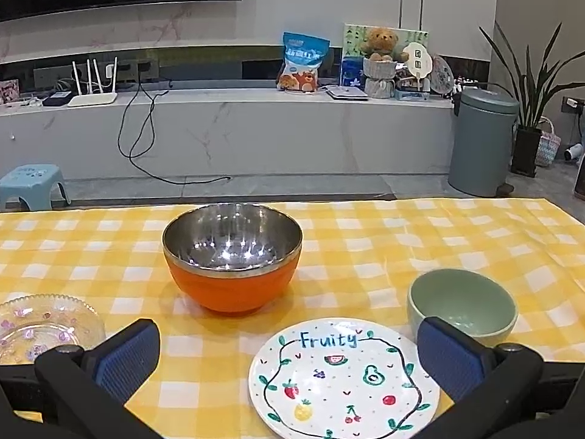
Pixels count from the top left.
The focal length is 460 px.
Along the horizontal axis of the image, is the steel bowl at <249, 244> left or right of the pale green bowl at <476, 304>?
left
Is the steel bowl at <249, 244> narrow enough to grasp if the fingers open to 20 cm?
Yes.
For reaching the white fruit-patterned plate at <331, 382>, does the pale green bowl at <476, 304> go up or down in the picture?
down
To put the white fruit-patterned plate at <331, 382> where the pale green bowl at <476, 304> is, should it go right or left in the photo?
right
Which is it in the photo: is the steel bowl at <249, 244> up or down from the white fruit-patterned plate at <331, 382>?
up
